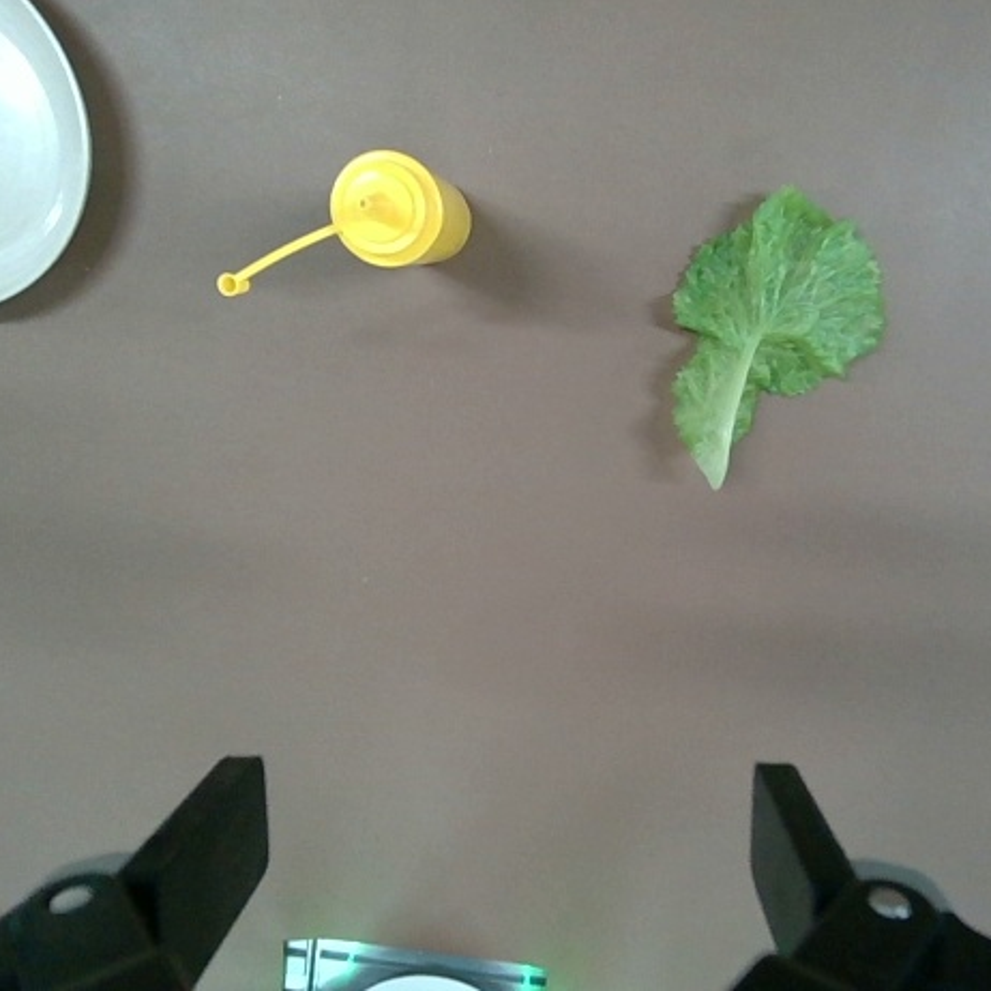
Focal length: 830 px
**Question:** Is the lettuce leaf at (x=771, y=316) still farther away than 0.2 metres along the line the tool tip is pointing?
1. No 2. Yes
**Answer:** 2. Yes

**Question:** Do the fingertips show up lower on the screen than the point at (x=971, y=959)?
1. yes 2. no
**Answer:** 2. no

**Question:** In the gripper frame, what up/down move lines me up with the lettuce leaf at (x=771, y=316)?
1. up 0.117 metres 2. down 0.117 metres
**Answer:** 1. up 0.117 metres

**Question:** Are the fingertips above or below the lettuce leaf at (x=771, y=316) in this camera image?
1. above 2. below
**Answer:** 2. below

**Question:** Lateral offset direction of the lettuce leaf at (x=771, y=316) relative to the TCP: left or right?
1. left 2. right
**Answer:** 2. right

